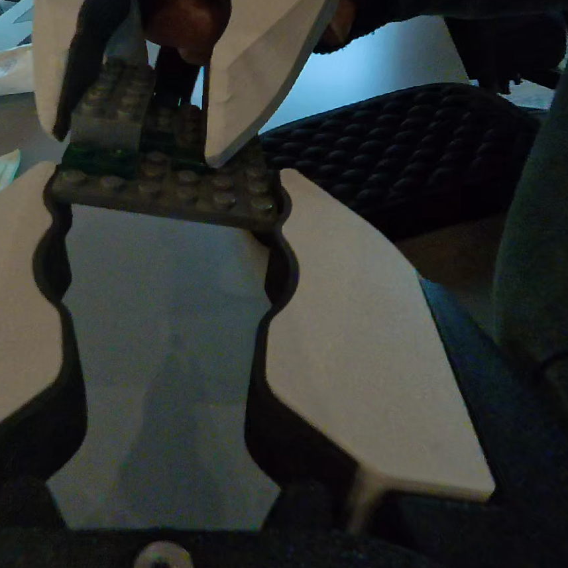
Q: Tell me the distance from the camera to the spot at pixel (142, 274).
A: approximately 0.308 metres
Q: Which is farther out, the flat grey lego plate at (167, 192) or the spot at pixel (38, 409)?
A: the flat grey lego plate at (167, 192)
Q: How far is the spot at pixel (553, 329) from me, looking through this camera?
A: approximately 0.197 metres
